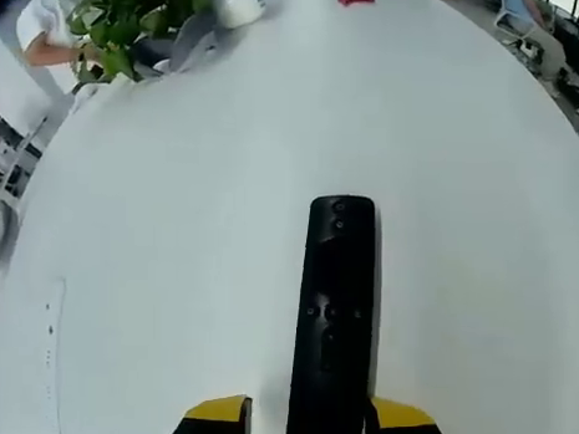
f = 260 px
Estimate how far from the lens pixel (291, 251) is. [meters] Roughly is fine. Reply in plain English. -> The distance between the lens and pixel (291, 251) is 0.16 m.
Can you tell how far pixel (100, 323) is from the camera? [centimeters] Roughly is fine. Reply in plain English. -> Along the camera's viewing axis, pixel (100, 323) is 17 cm out.
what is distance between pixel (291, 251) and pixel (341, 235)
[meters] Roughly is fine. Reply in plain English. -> Pixel (291, 251) and pixel (341, 235) sit about 0.03 m from each other.
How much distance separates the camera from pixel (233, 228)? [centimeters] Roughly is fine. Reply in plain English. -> Relative to the camera, pixel (233, 228) sits at a depth of 18 cm.
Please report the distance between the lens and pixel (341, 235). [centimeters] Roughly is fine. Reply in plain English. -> The range from the camera to pixel (341, 235) is 14 cm.
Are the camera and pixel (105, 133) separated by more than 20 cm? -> yes
